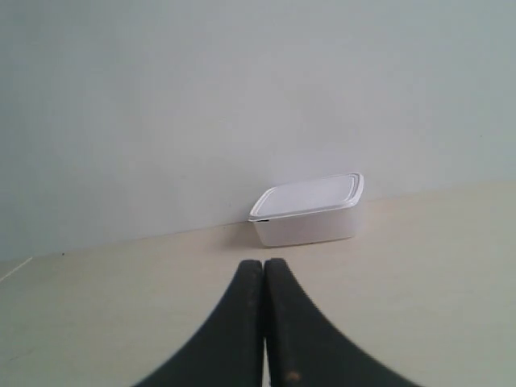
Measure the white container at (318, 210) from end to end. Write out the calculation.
Real span ~ 18.2 cm
Endpoints: (249, 219), (359, 203)
Apparent span = sqrt((359 - 249)**2 + (219 - 203)**2) = 111 px
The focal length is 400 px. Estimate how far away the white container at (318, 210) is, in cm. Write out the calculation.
Depth = focal length * real span / apparent span = 400 * 18.2 / 111 = 65.6 cm
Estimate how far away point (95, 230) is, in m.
0.945
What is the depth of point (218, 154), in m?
0.763
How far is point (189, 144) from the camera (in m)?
0.772
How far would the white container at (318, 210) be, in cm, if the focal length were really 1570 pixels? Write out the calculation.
Depth = focal length * real span / apparent span = 1570 * 18.2 / 111 = 257.4 cm
